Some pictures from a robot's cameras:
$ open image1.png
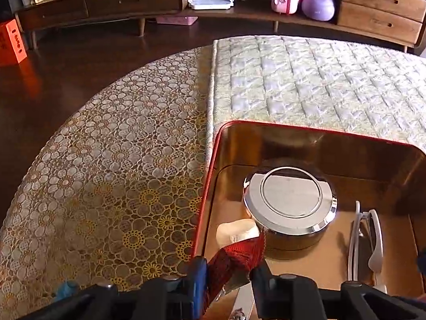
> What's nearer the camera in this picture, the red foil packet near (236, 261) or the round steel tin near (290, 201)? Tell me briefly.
The red foil packet is closer.
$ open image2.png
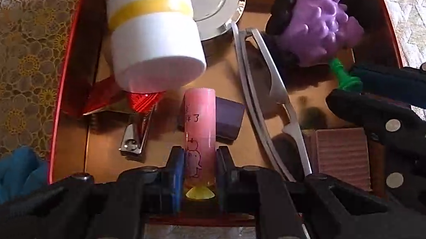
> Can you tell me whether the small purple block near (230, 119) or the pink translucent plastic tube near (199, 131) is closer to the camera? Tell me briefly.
It's the pink translucent plastic tube.
